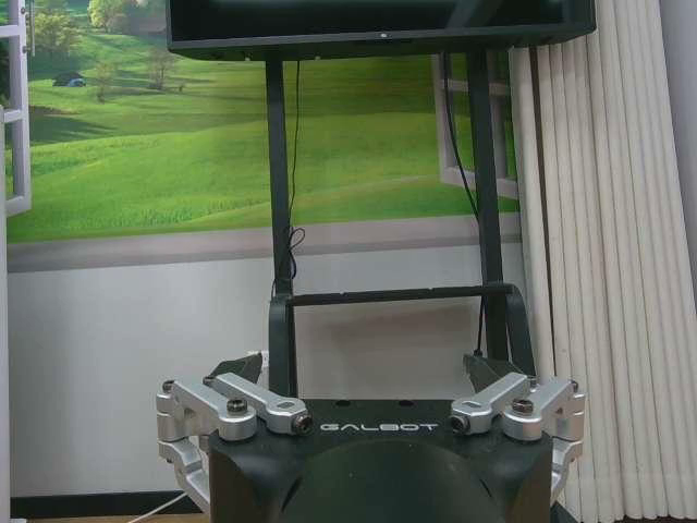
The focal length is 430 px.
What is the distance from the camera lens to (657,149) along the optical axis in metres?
1.002

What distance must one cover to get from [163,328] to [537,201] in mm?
1028

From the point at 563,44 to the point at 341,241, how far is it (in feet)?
2.396

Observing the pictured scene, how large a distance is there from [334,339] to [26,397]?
87.3 cm

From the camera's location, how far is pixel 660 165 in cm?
99.9

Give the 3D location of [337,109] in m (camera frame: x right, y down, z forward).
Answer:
(-0.017, -0.430, 1.175)

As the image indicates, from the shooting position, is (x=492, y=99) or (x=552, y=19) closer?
(x=552, y=19)

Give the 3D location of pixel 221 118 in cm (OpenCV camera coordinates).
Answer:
(-34.0, -41.0, 118.5)

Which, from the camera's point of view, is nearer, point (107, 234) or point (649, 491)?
point (649, 491)

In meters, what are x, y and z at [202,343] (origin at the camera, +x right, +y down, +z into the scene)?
(-0.388, 0.216, 1.168)

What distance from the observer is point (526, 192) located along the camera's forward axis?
1.035 meters

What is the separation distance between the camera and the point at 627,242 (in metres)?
0.996

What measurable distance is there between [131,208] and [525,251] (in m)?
1.061

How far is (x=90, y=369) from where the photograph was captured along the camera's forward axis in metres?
1.174

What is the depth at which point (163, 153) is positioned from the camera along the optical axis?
1187 mm

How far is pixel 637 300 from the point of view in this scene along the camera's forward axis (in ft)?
3.247

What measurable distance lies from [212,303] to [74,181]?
52.5 centimetres

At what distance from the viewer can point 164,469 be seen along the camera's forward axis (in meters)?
1.137

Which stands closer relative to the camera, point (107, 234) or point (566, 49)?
point (566, 49)

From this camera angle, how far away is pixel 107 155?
1.191 metres

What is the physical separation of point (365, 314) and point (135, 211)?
2.293ft
